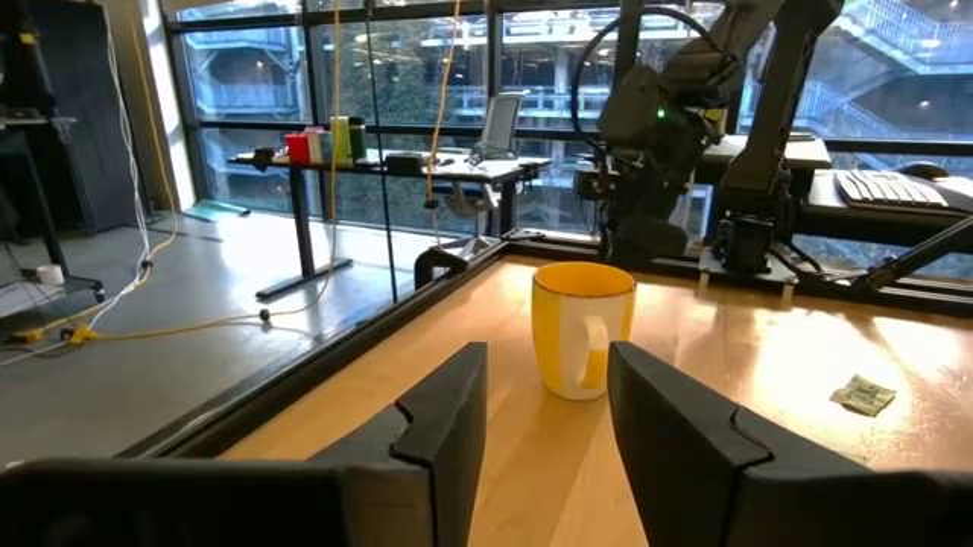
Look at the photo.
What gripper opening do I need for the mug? about 79 mm
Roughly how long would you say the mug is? about 122 mm
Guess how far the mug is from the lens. about 376 mm
